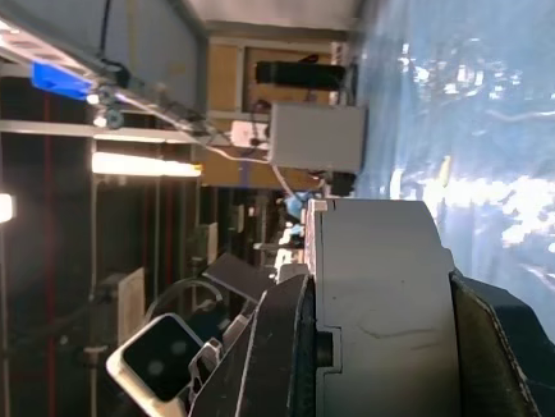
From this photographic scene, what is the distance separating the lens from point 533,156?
0.721 ft

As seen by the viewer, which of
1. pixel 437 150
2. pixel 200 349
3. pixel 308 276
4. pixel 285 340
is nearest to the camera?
pixel 285 340

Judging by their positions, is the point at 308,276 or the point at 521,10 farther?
the point at 521,10

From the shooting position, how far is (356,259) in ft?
0.30

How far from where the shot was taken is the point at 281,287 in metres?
0.09

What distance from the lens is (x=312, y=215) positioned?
10.2cm

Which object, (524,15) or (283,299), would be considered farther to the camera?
(524,15)

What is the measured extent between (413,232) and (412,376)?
0.03 meters

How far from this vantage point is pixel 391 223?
9.9cm

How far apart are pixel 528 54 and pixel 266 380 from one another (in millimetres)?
234

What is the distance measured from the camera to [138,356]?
27.8cm

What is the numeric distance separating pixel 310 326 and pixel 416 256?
2.5 cm

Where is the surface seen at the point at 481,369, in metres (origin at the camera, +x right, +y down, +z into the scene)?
(0.030, 0.024, 0.070)

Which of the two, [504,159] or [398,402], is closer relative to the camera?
[398,402]

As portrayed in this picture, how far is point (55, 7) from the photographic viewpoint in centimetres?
56.8

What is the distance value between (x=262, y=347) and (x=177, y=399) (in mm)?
223

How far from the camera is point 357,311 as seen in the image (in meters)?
0.08

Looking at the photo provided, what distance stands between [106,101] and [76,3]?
0.16 metres

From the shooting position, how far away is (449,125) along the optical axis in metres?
0.36

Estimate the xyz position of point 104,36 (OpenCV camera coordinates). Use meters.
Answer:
(-0.225, -0.224, 0.693)

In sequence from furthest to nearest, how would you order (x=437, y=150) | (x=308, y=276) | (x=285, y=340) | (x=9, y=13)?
(x=9, y=13)
(x=437, y=150)
(x=308, y=276)
(x=285, y=340)

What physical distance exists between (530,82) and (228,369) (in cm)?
22.2

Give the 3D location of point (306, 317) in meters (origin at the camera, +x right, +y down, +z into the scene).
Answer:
(0.005, 0.017, 0.079)
